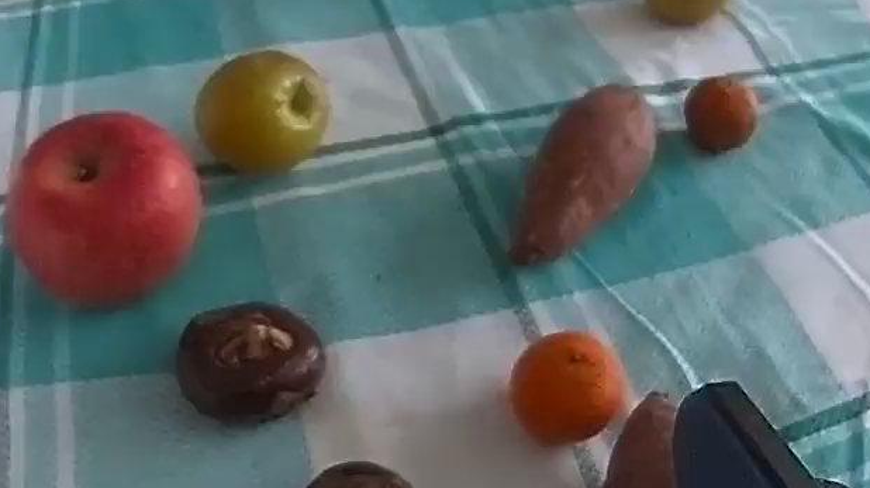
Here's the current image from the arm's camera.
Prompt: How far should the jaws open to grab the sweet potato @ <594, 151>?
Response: about 36mm

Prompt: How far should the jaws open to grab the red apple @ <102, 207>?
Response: about 65mm

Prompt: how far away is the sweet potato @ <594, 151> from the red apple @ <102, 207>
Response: about 171mm

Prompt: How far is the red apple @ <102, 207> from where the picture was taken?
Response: about 268mm

